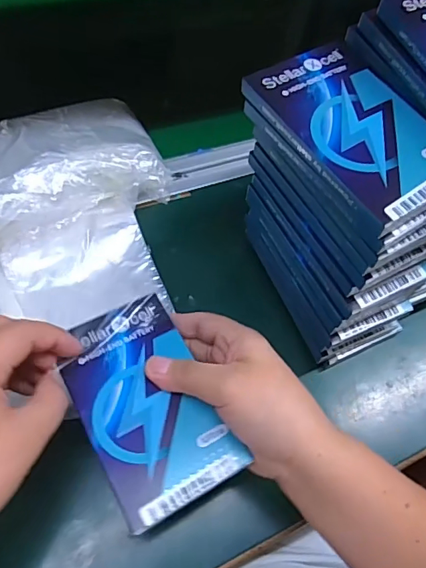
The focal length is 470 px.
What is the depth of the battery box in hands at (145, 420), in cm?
29.4
